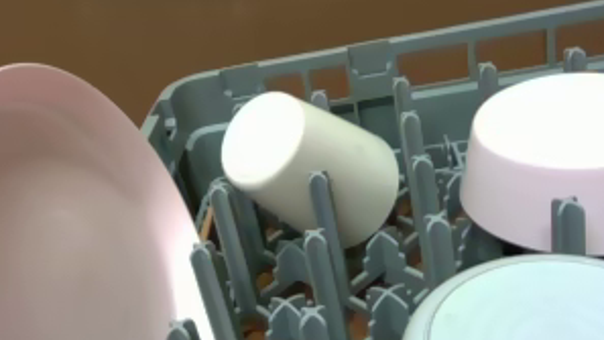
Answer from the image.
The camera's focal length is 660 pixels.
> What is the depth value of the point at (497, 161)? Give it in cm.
approximately 33.8cm
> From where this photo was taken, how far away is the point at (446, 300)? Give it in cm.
approximately 23.8cm
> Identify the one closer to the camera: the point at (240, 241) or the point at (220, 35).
the point at (240, 241)
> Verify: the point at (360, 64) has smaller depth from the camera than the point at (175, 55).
yes
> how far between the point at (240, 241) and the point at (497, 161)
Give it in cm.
approximately 14.6cm
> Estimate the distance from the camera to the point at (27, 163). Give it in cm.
approximately 27.4cm
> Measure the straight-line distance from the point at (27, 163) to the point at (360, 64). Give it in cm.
approximately 27.2cm
